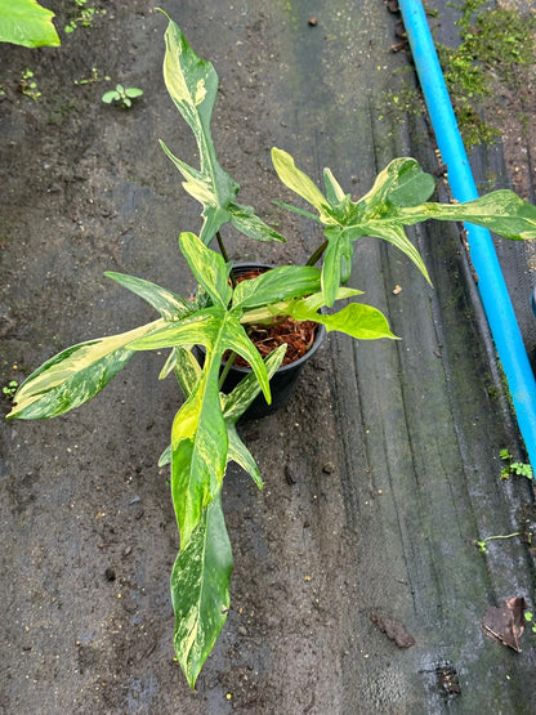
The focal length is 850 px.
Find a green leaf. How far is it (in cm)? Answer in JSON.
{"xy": [201, 410], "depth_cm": 59.0}
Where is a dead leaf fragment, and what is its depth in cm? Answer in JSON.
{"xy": [507, 622], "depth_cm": 86.1}
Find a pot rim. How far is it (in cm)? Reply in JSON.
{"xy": [296, 361], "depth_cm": 83.1}
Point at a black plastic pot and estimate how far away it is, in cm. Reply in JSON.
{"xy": [280, 376], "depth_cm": 84.8}
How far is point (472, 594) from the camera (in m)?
0.875
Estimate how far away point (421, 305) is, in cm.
102.5
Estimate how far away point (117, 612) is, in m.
0.840
